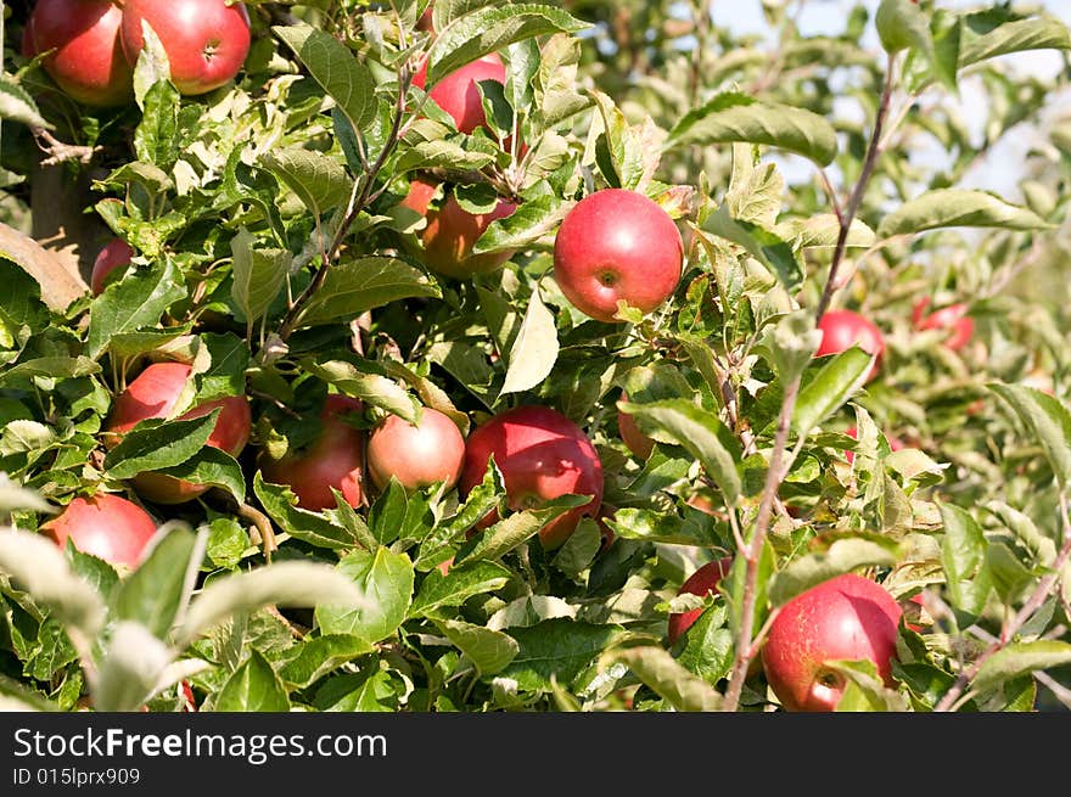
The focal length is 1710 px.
closest between the green leaf @ [268, 591] and the ripe apple @ [161, 405]: the green leaf
the green leaf @ [268, 591] longest dimension: 7.2 centimetres
object width the ripe apple @ [161, 405]: 8.3 centimetres
